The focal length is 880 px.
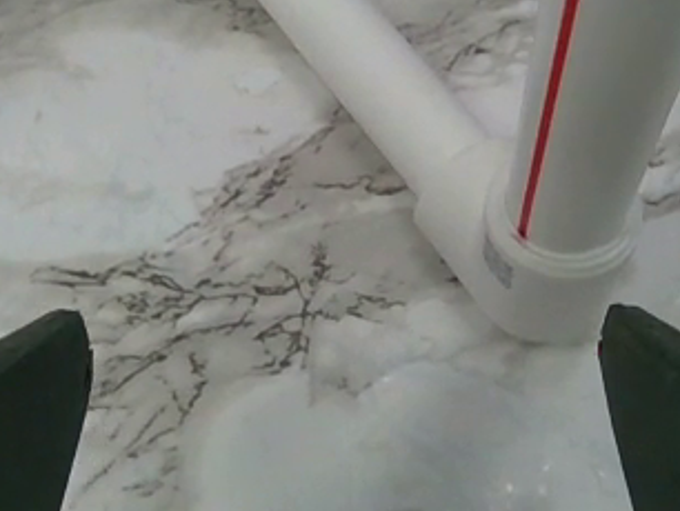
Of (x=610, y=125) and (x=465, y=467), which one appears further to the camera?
(x=465, y=467)

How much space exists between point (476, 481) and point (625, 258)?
0.064m

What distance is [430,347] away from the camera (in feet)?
0.726

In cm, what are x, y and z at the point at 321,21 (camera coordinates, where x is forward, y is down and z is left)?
(24.4, -6.6, 0.5)

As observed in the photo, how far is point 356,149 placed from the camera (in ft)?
0.820

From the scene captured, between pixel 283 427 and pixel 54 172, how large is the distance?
102 mm

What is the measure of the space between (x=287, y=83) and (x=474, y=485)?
129 mm

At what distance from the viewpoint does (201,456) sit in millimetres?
212

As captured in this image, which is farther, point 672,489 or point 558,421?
point 558,421

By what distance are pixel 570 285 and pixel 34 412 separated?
0.361 ft

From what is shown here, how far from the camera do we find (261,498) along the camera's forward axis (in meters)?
0.207

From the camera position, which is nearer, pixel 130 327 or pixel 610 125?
pixel 610 125

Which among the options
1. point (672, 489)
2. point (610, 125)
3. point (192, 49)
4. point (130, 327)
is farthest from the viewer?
point (192, 49)

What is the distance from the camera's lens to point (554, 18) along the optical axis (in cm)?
13.8

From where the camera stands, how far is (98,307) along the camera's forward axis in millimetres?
232

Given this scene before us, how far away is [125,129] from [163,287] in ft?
0.177

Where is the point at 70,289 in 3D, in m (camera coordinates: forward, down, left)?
(0.235, 0.009, 0.071)

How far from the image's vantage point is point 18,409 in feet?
0.402

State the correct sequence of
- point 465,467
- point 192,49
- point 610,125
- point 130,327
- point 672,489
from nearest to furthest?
point 672,489, point 610,125, point 465,467, point 130,327, point 192,49

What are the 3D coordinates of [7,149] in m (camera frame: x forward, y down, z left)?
(0.257, -0.031, 0.097)

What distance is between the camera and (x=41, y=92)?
26.6 cm

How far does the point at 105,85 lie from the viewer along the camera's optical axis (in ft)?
0.873
